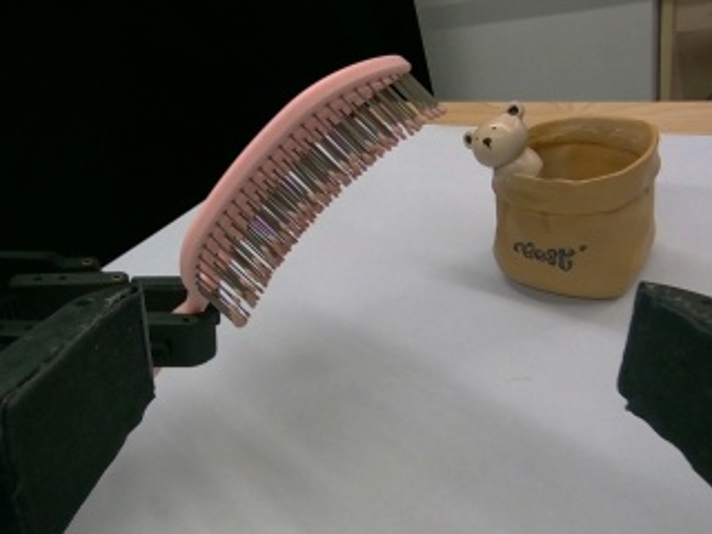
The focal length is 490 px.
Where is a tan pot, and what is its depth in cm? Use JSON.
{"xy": [575, 236], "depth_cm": 23.6}
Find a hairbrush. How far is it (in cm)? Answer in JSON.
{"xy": [368, 105], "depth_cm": 17.1}
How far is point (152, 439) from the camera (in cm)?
29.2
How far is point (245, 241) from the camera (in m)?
0.181
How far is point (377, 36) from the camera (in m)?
1.484
